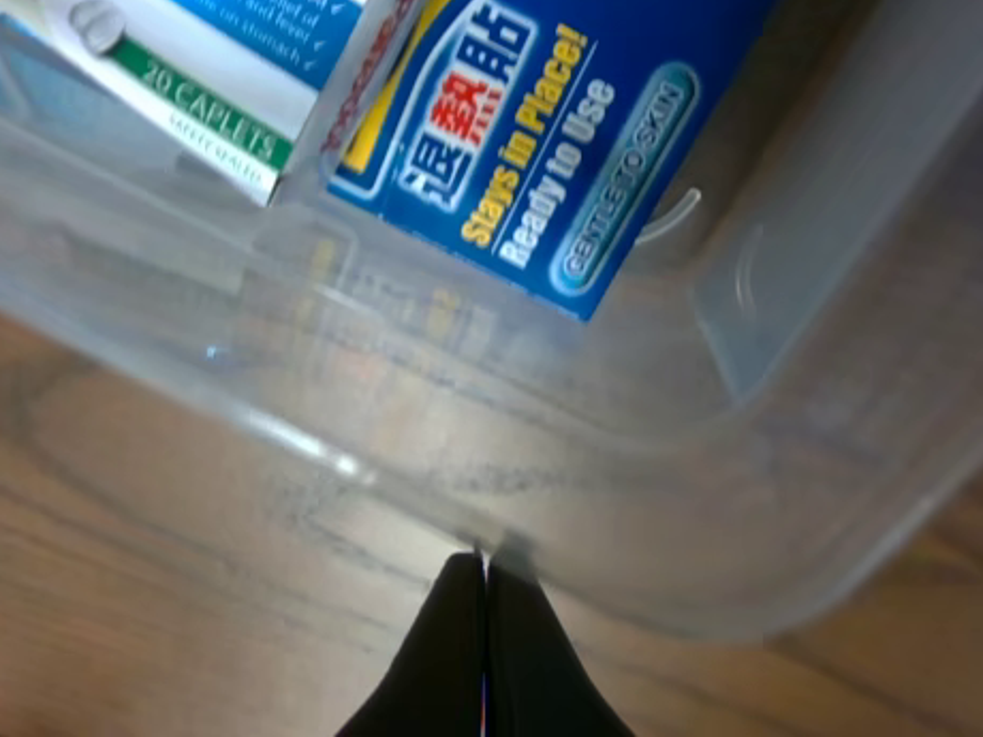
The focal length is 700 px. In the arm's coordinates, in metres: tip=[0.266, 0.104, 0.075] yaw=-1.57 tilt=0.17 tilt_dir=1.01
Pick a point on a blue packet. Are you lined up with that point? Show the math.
Blue packet: at (567, 67)
Going straight down, the gripper lands at: (535, 371)
Error right in the picture ≈ 0.007 m
Error up in the picture ≈ 0.070 m
Picture right, in the arm's axes = (cos(yaw), sin(yaw)) = (cos(-1.57), sin(-1.57)) = (0.001, -1.000)
Picture up, in the arm's axes = (-sin(yaw), cos(yaw)) = (1.000, 0.001)
Move = error right * picture right + error up * picture up = 0.007 * (0.001, -1.000) + 0.070 * (1.000, 0.001) = (0.070, -0.007) m
Goal = tip + move = (0.266, 0.104) + (0.070, -0.007) = (0.336, 0.097) m
Length of the move = sqrt(0.070^2 + (-0.007)^2) = 0.070 m
Lined up (within 0.02 m)? 0.070 >= 0.02, so no
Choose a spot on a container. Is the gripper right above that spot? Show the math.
Container: at (710, 445)
Going straight down, the gripper lands at: (535, 371)
Error right in the picture ≈ 0.046 m
Error up in the picture ≈ -0.017 m
Picture right, in the arm's axes = (cos(yaw), sin(yaw)) = (cos(-1.57), sin(-1.57)) = (0.001, -1.000)
Picture up, in the arm's axes = (-sin(yaw), cos(yaw)) = (1.000, 0.001)
Move = error right * picture right + error up * picture up = 0.046 * (0.001, -1.000) + (-0.017) * (1.000, 0.001) = (-0.017, -0.046) m
Goal = tip + move = (0.266, 0.104) + (-0.017, -0.046) = (0.249, 0.058) m
Length of the move = sqrt((-0.017)^2 + (-0.046)^2) = 0.049 m
Lined up (within 0.02 m)? 0.049 >= 0.02, so no
